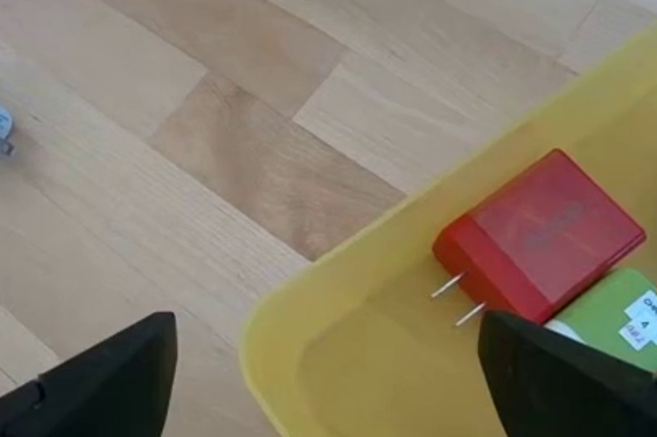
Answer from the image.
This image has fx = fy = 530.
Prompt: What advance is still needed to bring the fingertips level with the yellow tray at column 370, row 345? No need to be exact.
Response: Looking down the gripper's axis, the fingertips are behind the yellow tray at column 370, row 345 by 8 cm.

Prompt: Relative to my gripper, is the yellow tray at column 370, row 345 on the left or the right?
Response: Measured against the claw, the yellow tray at column 370, row 345 lies right.

